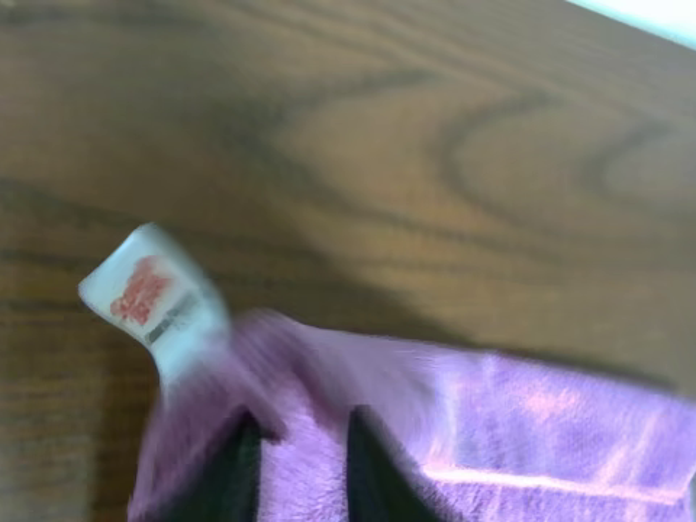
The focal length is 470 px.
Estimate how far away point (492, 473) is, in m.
0.192
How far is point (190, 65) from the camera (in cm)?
15.9
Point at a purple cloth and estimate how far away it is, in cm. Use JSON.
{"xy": [538, 441], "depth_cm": 20.5}
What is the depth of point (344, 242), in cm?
17.8
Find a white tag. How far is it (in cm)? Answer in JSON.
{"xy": [148, 290], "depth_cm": 14.0}
